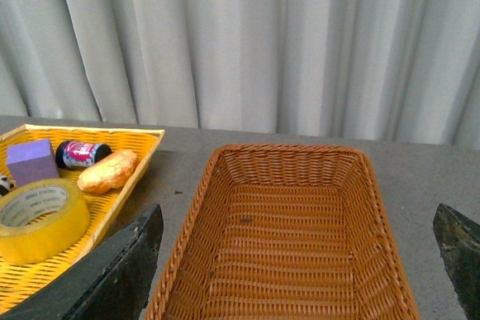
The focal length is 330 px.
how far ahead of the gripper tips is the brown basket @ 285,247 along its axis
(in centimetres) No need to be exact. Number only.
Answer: 22
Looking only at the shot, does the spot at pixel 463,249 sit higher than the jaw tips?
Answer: nope
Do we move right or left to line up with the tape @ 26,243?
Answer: left
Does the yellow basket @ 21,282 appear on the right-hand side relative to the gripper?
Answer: nope
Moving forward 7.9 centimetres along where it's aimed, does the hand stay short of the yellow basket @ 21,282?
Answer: yep
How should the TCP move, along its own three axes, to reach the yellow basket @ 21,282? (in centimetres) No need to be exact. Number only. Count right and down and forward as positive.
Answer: -30, 28, 18
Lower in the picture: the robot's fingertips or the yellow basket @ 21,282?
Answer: the yellow basket @ 21,282
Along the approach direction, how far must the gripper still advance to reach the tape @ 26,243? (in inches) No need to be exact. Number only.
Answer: 8
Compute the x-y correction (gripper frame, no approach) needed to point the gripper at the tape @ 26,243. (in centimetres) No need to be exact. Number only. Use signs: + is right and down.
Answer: -30, 24
